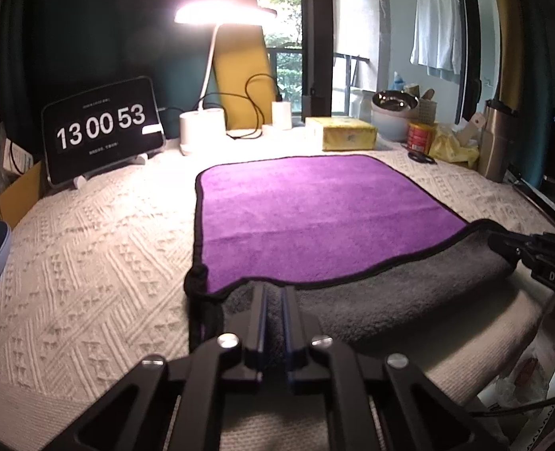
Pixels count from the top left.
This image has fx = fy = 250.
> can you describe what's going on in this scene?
a cloth with a dark border is laid out on a table with a textured pale cover, and its near edge is folded over by black grippers. behind it are a digital clock, a glowing lamp, a tissue-box-like carton and a few containers. there's a window with greenery outside in the background.
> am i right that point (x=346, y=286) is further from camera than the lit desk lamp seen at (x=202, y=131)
Nope
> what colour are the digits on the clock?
white
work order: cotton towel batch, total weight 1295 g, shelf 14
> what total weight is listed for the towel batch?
1295 g
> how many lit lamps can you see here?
there's just one lit lamp.
